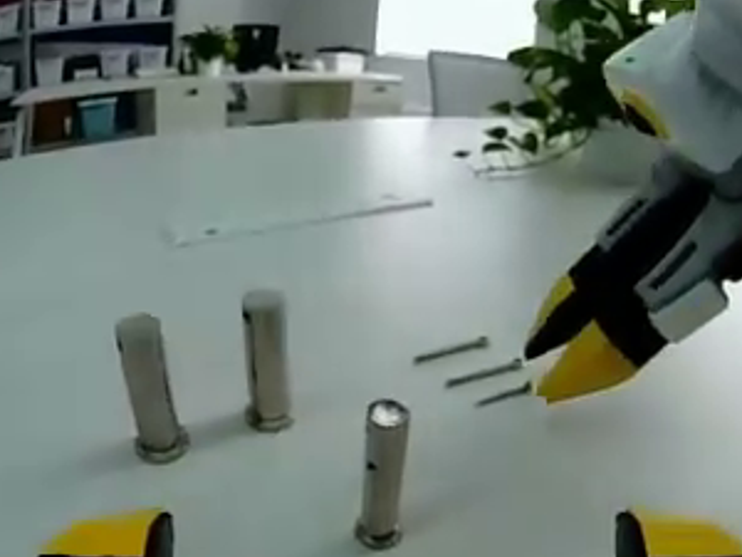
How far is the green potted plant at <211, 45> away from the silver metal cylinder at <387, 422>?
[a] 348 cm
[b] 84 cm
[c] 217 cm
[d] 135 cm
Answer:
a
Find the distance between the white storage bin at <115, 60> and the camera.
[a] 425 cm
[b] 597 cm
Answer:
a
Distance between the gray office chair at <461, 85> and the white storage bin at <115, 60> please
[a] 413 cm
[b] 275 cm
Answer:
a
